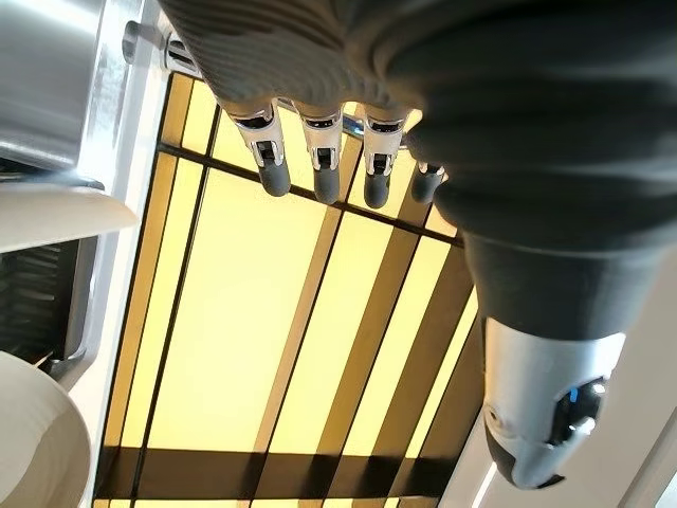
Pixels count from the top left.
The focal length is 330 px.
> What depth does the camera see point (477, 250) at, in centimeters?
The camera is 7 centimeters from point (477, 250).
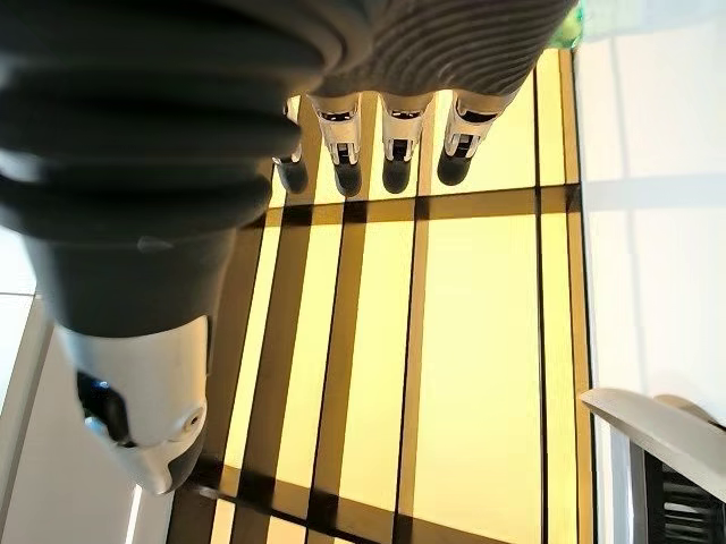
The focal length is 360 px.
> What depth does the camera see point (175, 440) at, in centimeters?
The camera is 10 centimeters from point (175, 440).
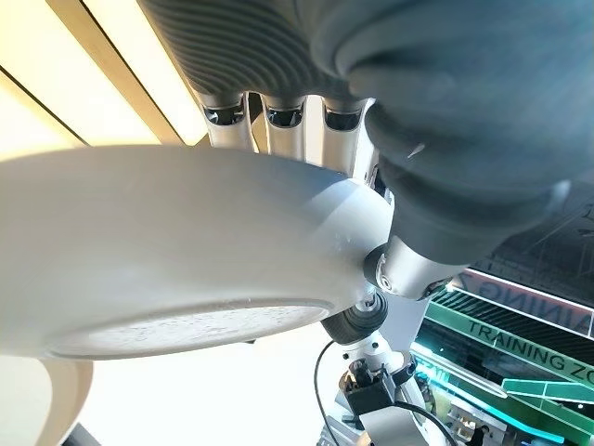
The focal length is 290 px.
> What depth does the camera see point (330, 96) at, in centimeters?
The camera is 11 centimeters from point (330, 96).
